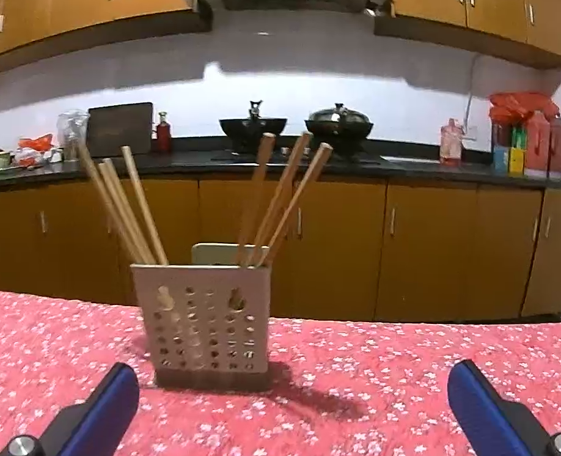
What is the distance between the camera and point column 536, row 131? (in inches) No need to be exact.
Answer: 61 inches
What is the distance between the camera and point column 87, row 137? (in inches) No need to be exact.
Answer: 75 inches
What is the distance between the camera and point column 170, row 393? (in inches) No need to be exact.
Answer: 14 inches
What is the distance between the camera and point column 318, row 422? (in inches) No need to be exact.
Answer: 13 inches
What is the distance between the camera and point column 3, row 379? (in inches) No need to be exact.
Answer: 13 inches
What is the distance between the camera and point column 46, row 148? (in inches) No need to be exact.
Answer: 76 inches
